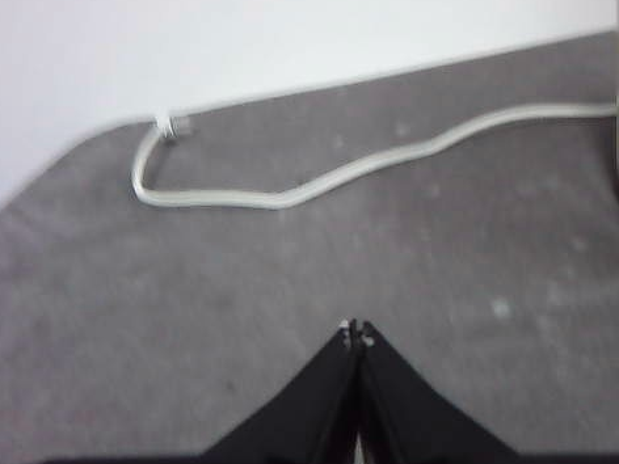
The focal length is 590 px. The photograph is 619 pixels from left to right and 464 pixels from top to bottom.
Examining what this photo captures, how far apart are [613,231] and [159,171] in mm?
452

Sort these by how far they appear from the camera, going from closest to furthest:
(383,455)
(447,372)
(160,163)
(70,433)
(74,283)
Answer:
(383,455), (447,372), (70,433), (74,283), (160,163)

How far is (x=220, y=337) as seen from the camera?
0.36m

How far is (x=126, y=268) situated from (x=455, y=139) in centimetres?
29.6

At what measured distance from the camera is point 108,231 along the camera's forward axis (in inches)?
21.40

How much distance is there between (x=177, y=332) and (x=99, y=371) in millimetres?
49

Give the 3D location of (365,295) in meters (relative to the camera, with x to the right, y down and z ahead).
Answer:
(0.034, 0.039, 0.361)

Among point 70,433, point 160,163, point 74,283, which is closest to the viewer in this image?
point 70,433

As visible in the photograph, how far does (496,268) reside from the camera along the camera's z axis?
1.146 feet

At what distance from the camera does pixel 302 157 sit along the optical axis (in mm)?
576

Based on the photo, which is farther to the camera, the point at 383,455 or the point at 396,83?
the point at 396,83

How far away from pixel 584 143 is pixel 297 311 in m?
0.27

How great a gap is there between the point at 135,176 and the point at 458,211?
0.35 metres

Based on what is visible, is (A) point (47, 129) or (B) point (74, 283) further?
(A) point (47, 129)

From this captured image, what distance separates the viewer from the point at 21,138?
0.85 metres

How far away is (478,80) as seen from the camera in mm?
644

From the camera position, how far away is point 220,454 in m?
0.08

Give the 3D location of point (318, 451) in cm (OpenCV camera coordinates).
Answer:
(0.1, 3.0, 8.2)

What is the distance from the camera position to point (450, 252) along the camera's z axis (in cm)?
37.7

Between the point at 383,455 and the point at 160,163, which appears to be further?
the point at 160,163

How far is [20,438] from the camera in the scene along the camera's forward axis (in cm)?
33.6

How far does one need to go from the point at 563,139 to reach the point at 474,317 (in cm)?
23.0

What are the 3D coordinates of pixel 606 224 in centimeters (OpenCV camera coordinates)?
(18.4, -0.4, 35.8)
